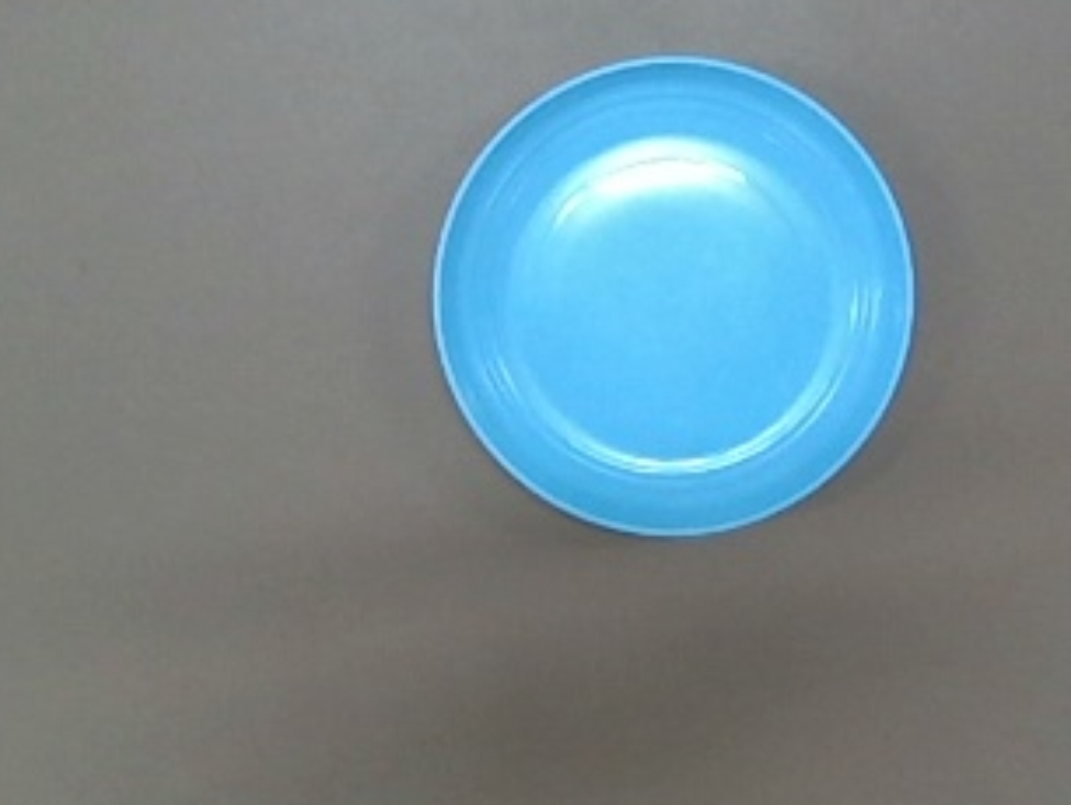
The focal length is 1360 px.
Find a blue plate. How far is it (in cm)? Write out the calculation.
Position in the image: (673, 257)
Opposite edges: (435, 295), (911, 295)
Apparent span = 911 - 435 = 476 px
True span: about 19.7 cm
Depth = focal length * true span / apparent span = 1360 * 19.7 / 476 = 56.3 cm
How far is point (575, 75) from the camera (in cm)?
56.9
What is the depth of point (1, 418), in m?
0.58
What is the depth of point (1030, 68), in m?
0.57
